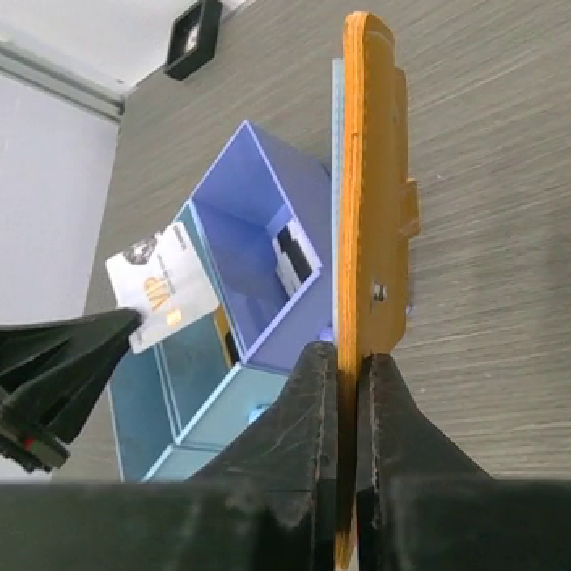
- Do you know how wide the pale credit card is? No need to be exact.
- Somewhere near 54 mm.
